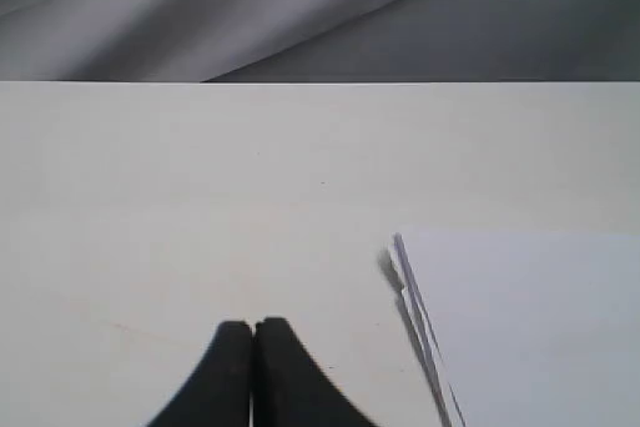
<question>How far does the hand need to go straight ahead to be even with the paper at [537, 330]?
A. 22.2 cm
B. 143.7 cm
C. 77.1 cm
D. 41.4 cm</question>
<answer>A. 22.2 cm</answer>
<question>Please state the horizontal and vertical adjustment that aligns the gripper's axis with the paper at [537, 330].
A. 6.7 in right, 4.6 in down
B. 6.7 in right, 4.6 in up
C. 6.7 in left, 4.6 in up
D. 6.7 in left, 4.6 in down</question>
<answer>A. 6.7 in right, 4.6 in down</answer>
